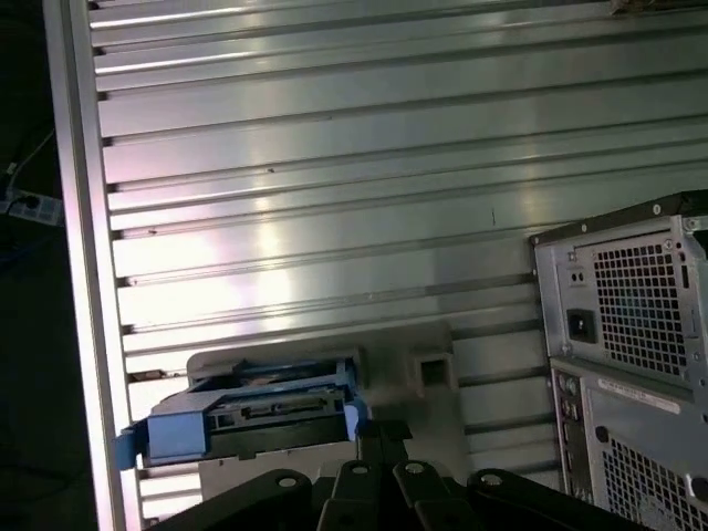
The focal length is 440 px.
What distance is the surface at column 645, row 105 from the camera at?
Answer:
approx. 37.9 cm
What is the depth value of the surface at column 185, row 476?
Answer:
approx. 35.9 cm
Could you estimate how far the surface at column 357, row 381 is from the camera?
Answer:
approx. 33.3 cm
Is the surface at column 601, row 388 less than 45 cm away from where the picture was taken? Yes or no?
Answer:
yes
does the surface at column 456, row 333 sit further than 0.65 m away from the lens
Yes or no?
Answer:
no
